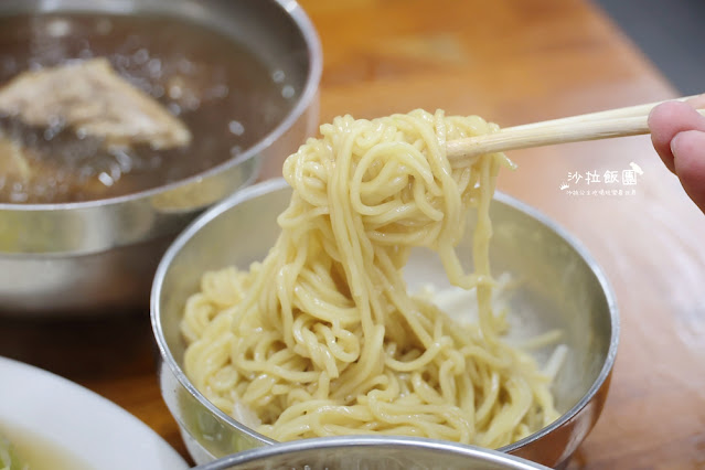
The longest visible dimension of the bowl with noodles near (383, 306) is 14 centimeters.
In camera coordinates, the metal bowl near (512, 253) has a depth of 40 centimeters.
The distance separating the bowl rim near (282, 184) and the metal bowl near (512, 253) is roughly 8 centimeters.
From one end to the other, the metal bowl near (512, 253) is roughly 15 centimeters.
